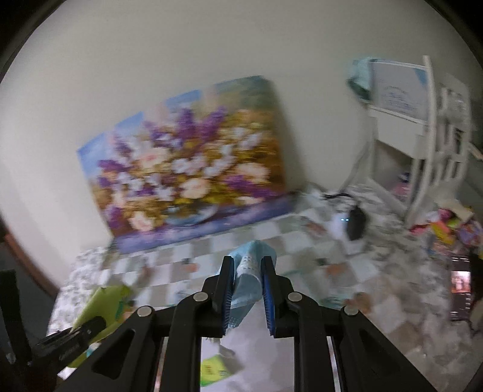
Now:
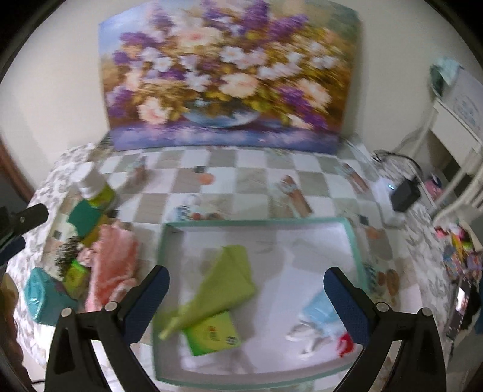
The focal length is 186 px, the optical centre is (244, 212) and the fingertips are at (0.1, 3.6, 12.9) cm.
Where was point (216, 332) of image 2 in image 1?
[210, 368]
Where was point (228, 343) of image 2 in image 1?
[220, 375]
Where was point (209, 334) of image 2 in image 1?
[205, 371]
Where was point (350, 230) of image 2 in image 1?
[308, 276]
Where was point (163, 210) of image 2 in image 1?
[166, 296]
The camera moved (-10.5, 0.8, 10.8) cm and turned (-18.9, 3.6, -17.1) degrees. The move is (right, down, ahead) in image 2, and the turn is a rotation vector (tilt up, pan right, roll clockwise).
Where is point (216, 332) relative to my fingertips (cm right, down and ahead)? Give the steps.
In image 1: (210, 368)
Lens distortion: too large to triangulate
Depth by eye ≈ 18.9 cm
Right of the camera ≈ -3.4 cm
Down from the camera ≈ 14.5 cm
Offset = (right, down, depth) - fingertips = (-3.4, 14.5, 18.9) - (0.1, 3.6, 12.9) = (-3.5, 10.9, 6.0) cm
Is that point where the fingertips would close? no
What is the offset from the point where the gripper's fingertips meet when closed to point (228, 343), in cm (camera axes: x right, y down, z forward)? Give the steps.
In image 1: (220, 375)
Lens distortion: too large to triangulate
Depth by eye ≈ 18.3 cm
Right of the camera ≈ -1.9 cm
Down from the camera ≈ 15.8 cm
Offset = (right, down, depth) - fingertips = (-1.9, 15.8, 18.3) - (0.1, 3.6, 12.9) = (-2.0, 12.2, 5.4) cm
Is that point where the fingertips would close? no
